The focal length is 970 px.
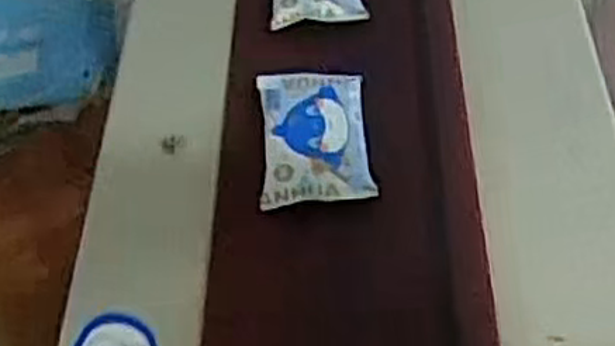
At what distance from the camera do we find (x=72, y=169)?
130.2cm

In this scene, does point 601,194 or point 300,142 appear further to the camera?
point 601,194

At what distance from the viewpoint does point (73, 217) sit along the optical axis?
1.391 metres

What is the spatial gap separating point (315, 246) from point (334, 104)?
11.7 cm

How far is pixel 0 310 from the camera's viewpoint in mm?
1502

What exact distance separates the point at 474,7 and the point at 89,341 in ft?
3.240

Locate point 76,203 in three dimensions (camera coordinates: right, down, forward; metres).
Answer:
(-0.320, 0.041, 1.361)

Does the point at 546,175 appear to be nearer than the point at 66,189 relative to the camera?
No

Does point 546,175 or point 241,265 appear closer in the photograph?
point 241,265

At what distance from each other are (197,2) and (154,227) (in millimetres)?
514

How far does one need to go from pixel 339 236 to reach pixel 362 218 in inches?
0.99

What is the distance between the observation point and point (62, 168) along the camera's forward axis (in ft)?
4.260

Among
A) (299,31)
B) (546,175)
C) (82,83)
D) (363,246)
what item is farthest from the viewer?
(546,175)

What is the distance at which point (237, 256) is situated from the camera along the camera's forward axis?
77.5cm

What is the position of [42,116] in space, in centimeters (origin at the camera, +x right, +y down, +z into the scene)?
(-33.8, -7.4, 124.6)

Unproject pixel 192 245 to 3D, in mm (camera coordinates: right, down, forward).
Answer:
(-90, 56, 769)

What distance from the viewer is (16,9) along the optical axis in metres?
1.241

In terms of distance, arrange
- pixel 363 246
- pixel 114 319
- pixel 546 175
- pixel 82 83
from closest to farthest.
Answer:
pixel 114 319
pixel 363 246
pixel 82 83
pixel 546 175

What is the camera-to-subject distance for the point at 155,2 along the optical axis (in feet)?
3.879

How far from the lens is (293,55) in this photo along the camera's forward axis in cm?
87.0

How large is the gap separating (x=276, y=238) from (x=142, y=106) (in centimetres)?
58.8

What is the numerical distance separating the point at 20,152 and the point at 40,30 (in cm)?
16.0

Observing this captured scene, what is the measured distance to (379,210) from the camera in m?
0.753
